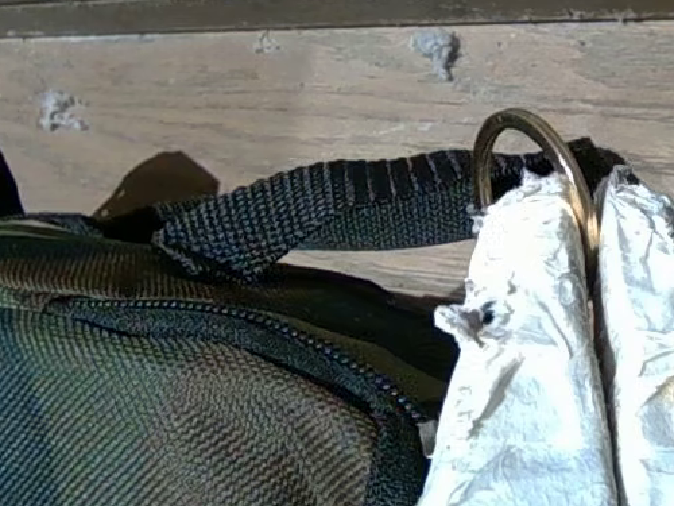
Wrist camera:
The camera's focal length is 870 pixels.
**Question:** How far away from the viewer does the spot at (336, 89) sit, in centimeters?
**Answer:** 35.2 cm

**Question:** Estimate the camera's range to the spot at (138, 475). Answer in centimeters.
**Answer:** 13.7 cm

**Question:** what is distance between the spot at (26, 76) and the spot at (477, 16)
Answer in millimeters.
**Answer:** 256 mm

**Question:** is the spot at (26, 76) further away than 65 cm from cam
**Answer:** no

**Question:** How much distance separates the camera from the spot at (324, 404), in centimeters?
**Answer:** 13.0 cm

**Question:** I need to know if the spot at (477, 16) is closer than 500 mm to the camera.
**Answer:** yes

